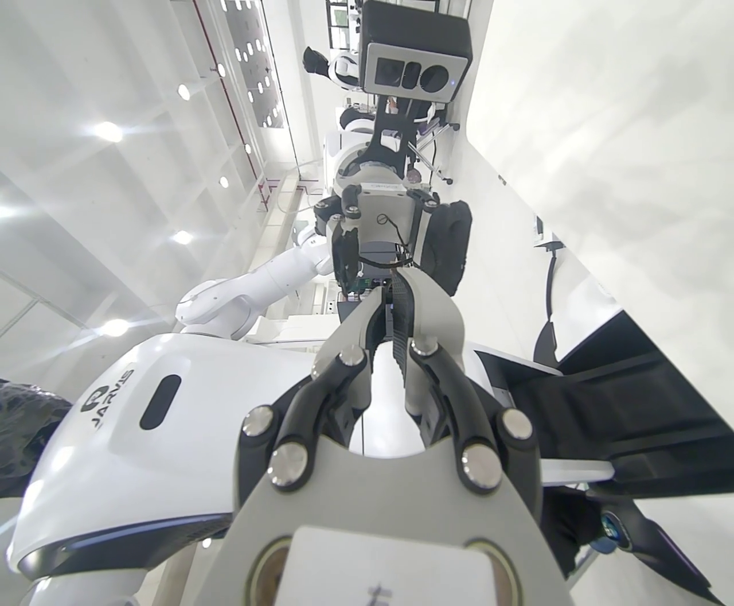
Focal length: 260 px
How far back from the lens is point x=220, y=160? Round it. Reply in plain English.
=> Point x=220, y=160 sits 5.64m from the camera.
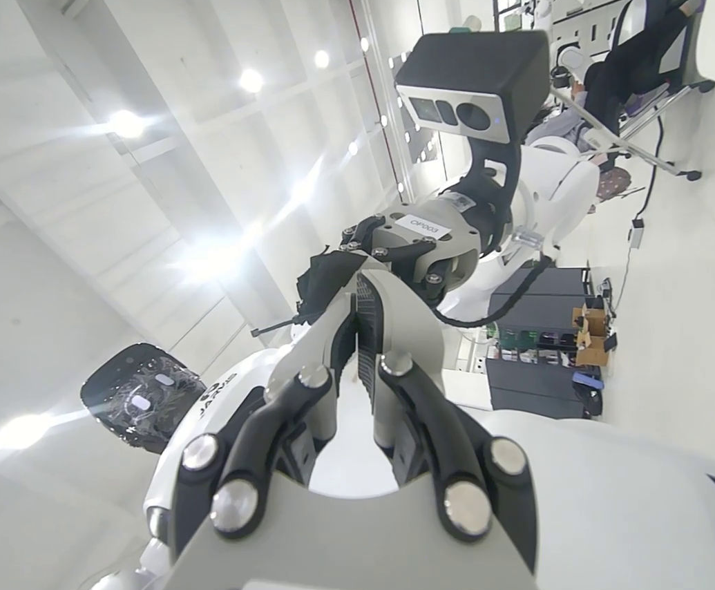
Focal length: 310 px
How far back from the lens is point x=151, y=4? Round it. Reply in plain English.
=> Point x=151, y=4 sits 3.32m from the camera.
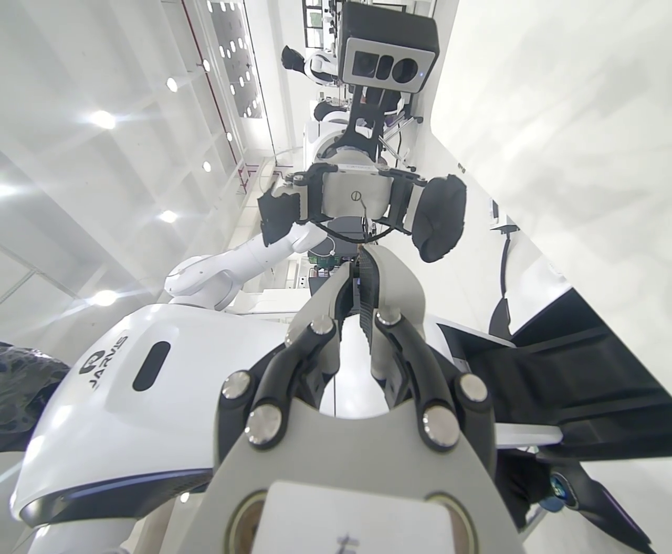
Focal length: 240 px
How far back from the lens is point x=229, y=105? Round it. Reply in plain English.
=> Point x=229, y=105 sits 6.10m from the camera.
